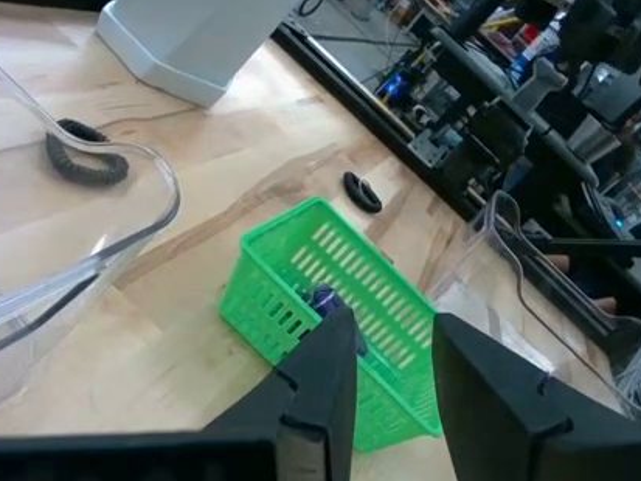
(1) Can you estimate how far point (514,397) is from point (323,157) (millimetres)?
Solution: about 498 millimetres
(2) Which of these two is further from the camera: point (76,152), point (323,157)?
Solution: point (323,157)
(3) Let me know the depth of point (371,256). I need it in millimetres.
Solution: about 371 millimetres
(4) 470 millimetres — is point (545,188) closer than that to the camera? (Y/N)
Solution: N
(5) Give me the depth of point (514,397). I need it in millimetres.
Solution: about 67 millimetres
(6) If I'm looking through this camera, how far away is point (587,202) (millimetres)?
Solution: about 1034 millimetres
